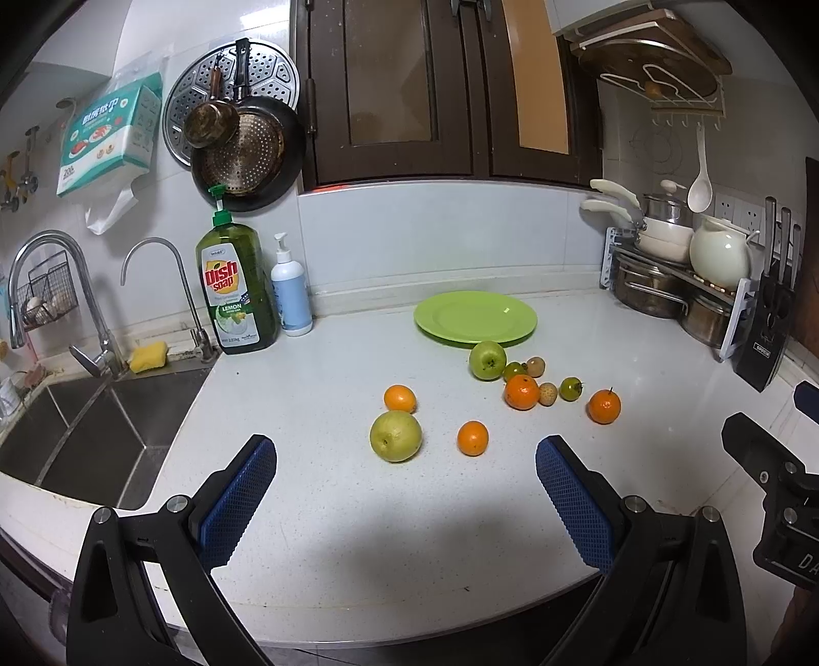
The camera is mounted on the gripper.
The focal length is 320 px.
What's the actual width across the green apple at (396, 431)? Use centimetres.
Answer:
4.9 cm
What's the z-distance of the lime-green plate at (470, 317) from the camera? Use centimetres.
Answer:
57.3 cm
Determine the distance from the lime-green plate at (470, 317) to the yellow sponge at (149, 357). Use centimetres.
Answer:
67.5 cm
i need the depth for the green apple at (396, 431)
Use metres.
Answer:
0.281 m
